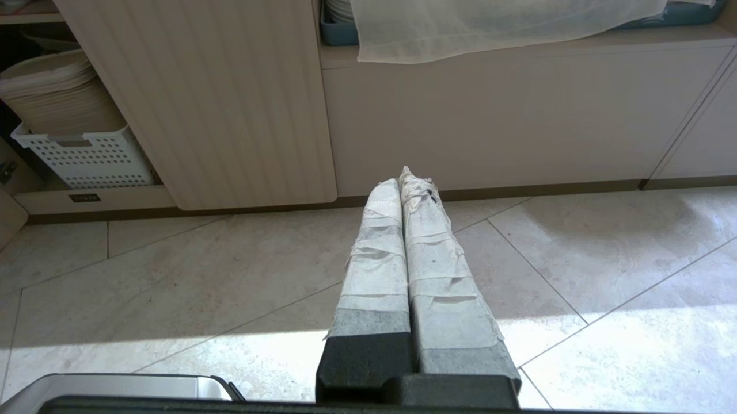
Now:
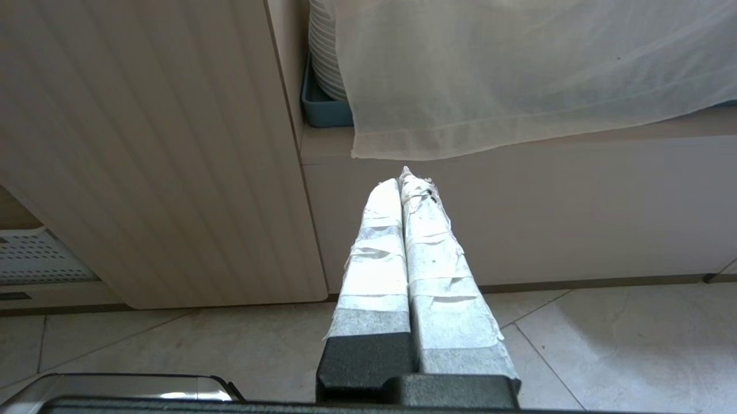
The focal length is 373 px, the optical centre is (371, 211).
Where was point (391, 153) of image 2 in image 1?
[386, 59]
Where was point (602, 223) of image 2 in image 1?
[549, 126]
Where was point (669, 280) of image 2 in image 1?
[612, 187]
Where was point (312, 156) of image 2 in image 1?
[330, 62]
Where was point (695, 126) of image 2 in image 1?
[607, 40]
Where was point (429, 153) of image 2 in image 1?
[413, 58]
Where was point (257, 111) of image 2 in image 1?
[293, 21]
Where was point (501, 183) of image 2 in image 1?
[468, 87]
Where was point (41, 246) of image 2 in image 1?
[115, 150]
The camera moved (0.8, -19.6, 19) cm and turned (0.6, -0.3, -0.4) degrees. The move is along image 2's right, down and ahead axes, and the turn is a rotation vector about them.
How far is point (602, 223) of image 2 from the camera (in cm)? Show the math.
Match in image 1: (549, 126)
Lens distortion: small
Without the rotation = (549, 126) rotated by (-0.6, 0.3, 0.4) degrees = (552, 131)
Disparity in y = 131 - 223 = -92 px
Pixels from centre = 131 - 211 = -80 px
Depth = (focal length * move down - pixels from centre * move ahead) / disparity = (373 * (-19.6) - (-80) * 19) / (-92) = (-7310.8 - (-1520)) / (-92) = -5790.8 / (-92) = 62.9 cm
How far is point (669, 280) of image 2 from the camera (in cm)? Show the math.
Match in image 1: (612, 187)
Lens distortion: small
Without the rotation = (612, 187) rotated by (-0.6, 0.3, 0.4) degrees = (615, 193)
Disparity in y = 193 - 280 = -87 px
Pixels from centre = 193 - 211 = -18 px
Depth = (focal length * move down - pixels from centre * move ahead) / disparity = (373 * (-19.6) - (-18) * 19) / (-87) = (-7310.8 - (-342)) / (-87) = -6968.8 / (-87) = 80.1 cm
